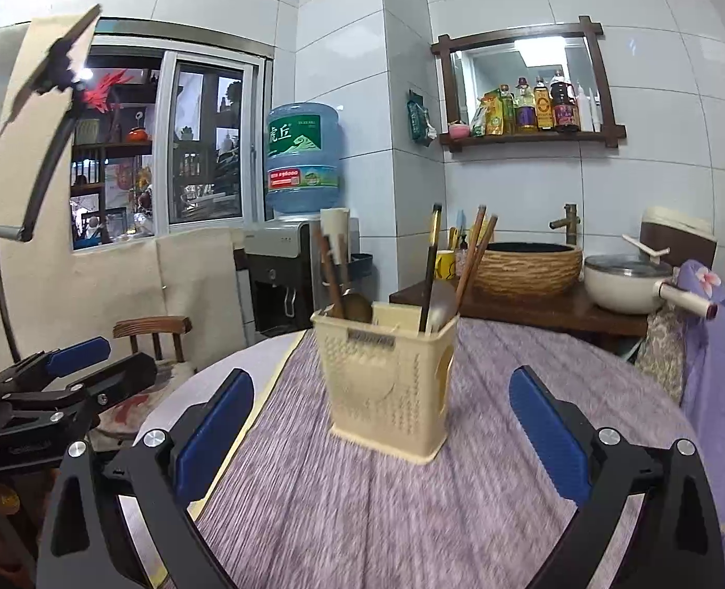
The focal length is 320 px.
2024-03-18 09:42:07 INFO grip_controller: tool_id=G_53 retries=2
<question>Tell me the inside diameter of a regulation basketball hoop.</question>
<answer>18 inches (about 46 cm)</answer>
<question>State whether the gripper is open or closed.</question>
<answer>The gripper is open, with its blue-padded jaws wide apart.</answer>
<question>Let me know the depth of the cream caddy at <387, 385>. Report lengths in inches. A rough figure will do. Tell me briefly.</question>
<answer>The camera is 12 inches from the cream caddy at <387, 385>.</answer>
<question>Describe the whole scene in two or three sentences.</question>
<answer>A cream plastic holder full of utensils stands on a table with a streaky purple-grey covering. Behind it are a water dispenser with a big blue bottle, a window, and a wooden counter with a woven-look basin and a white lidded pot. Bottles line a shelf below a mirror on the white tiled wall.</answer>
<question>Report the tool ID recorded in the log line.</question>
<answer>G_53</answer>
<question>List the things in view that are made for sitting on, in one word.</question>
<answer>Chair</answer>
